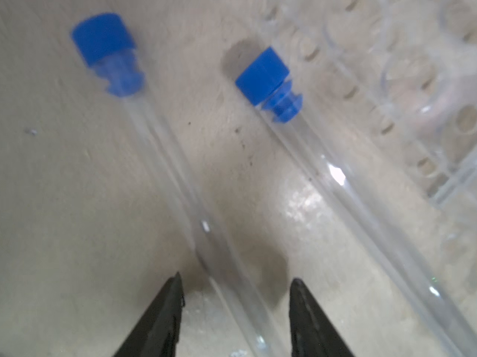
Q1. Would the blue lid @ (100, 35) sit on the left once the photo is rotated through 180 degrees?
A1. no

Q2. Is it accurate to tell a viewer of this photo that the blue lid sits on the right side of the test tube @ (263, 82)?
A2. no

